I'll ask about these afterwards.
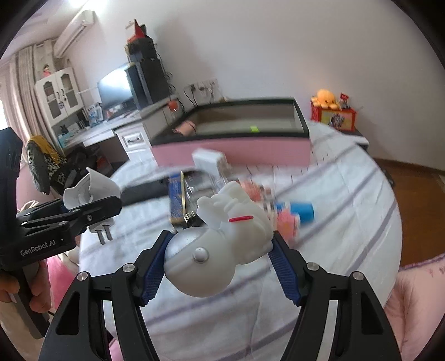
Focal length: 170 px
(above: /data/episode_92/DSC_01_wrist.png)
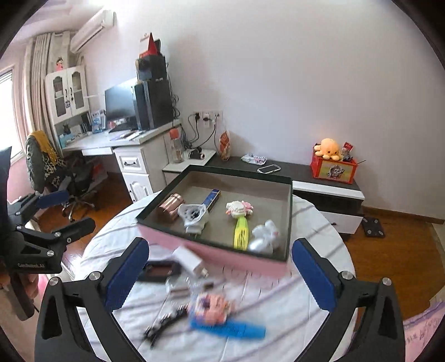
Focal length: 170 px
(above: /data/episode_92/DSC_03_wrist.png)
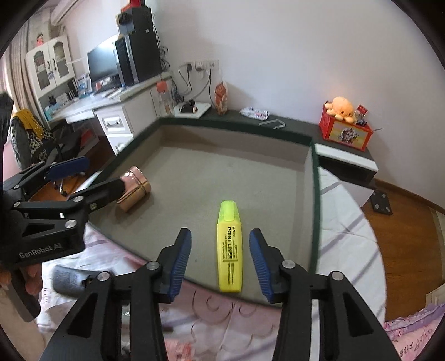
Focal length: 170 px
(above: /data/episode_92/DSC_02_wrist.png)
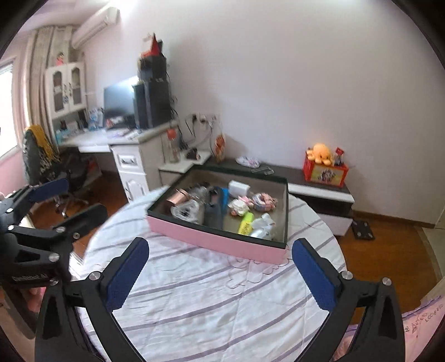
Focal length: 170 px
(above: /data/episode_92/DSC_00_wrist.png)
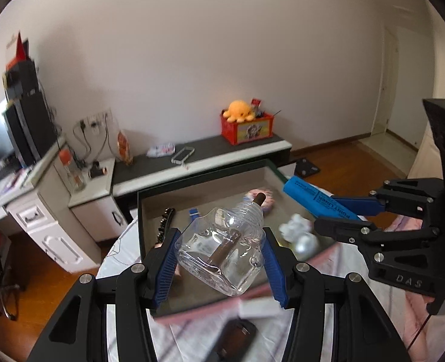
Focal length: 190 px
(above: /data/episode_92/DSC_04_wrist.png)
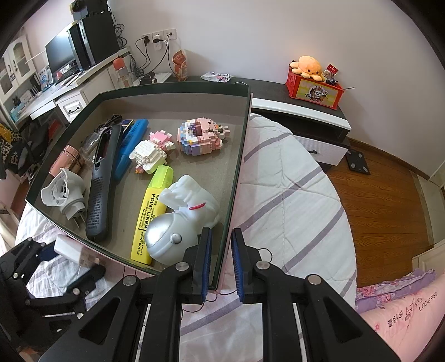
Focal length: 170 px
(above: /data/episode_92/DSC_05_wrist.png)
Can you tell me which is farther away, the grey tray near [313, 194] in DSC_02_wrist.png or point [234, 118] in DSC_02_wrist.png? point [234, 118] in DSC_02_wrist.png
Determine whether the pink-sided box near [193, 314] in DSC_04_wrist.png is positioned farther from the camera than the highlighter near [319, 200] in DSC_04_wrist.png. yes
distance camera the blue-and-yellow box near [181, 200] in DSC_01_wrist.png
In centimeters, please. approx. 21.2cm
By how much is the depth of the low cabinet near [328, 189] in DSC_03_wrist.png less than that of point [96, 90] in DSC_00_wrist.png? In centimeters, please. 48.8cm
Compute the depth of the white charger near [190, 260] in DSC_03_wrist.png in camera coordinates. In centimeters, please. approx. 24.7cm
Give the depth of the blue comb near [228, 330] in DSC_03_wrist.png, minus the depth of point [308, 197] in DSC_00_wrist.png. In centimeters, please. -85.1cm
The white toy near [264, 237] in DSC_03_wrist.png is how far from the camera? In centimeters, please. approx. 26.5cm
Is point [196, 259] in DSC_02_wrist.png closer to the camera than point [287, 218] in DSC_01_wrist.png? no
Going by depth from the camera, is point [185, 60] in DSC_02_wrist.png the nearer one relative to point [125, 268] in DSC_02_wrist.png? no
